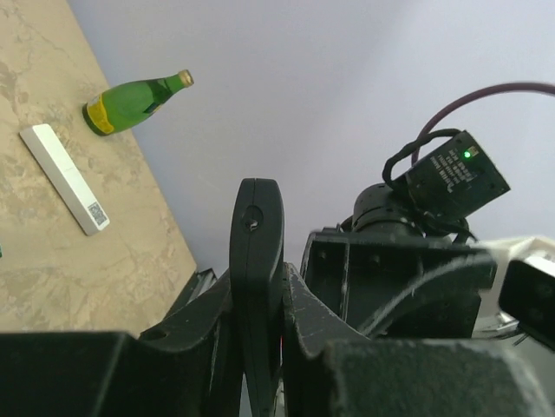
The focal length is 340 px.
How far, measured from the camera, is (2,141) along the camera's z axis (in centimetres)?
37.3

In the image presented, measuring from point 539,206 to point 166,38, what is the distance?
91.6 centimetres

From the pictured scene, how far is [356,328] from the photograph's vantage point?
0.520 ft

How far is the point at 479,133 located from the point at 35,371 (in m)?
0.874

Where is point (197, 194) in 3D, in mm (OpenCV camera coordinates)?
(-196, -39, 774)

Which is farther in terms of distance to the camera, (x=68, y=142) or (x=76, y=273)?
(x=68, y=142)

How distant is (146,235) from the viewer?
0.604 metres

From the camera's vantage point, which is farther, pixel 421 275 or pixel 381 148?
pixel 381 148

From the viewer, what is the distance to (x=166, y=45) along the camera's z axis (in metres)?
0.715

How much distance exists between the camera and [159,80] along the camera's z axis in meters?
0.566

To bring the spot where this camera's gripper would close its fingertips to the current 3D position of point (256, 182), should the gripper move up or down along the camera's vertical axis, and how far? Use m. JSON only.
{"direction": "up", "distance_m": 0.032}

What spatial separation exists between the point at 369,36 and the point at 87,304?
2.325 ft

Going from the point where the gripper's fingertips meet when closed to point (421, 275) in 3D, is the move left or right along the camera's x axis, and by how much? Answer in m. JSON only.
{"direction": "right", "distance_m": 0.081}

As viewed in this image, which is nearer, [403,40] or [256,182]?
[256,182]

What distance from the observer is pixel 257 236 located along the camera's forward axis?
85mm

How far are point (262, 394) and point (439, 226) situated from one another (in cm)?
20.1

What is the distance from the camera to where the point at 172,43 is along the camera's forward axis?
71.4 cm

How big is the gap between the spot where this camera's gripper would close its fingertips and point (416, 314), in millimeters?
114

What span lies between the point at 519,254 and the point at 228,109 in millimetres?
648

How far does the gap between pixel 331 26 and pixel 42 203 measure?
626 millimetres

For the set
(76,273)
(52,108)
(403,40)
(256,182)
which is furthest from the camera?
(403,40)

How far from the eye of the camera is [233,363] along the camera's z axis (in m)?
0.091

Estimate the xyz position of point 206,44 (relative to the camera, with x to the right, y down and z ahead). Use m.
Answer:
(-0.163, -0.354, 0.716)

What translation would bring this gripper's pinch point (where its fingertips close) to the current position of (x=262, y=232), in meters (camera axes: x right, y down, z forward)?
(0.003, -0.019, -0.062)

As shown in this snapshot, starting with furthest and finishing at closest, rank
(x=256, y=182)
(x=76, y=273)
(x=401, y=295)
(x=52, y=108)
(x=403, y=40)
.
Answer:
1. (x=403, y=40)
2. (x=52, y=108)
3. (x=76, y=273)
4. (x=401, y=295)
5. (x=256, y=182)

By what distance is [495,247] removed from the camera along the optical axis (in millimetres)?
197

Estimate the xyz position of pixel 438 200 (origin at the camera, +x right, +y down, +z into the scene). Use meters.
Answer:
(0.114, -0.008, 0.246)
